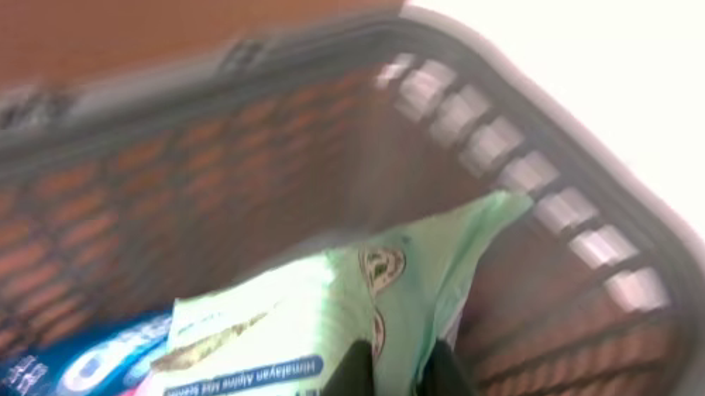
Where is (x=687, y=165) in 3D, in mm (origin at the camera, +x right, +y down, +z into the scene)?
(331, -32, 422)

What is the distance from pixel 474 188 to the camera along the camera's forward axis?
0.364 m

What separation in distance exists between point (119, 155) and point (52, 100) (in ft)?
0.137

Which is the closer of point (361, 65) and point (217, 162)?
point (217, 162)

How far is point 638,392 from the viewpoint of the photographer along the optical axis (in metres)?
0.249

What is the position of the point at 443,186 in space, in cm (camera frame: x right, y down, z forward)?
(7.9, -1.0, 39.0)

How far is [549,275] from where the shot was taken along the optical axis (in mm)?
343

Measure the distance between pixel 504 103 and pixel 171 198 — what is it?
0.234 metres

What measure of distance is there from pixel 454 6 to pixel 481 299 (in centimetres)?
34.2

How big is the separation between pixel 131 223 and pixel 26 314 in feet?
0.270

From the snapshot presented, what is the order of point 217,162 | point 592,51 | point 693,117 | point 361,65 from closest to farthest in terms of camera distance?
point 217,162
point 361,65
point 693,117
point 592,51

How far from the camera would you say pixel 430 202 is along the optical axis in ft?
1.355

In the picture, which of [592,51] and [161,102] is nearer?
[161,102]

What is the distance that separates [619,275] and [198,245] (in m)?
0.307

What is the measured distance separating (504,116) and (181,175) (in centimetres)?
22.2

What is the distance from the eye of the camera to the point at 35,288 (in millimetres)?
280

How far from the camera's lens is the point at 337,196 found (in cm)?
44.4

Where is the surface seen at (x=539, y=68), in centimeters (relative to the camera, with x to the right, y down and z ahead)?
(20.7, -14.4, 49.2)

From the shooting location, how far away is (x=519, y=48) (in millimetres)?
498

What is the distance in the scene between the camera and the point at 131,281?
33.4 centimetres

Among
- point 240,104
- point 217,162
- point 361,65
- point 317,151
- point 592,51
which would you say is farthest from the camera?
point 592,51

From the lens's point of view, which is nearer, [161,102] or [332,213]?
[161,102]

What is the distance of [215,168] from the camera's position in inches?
11.97
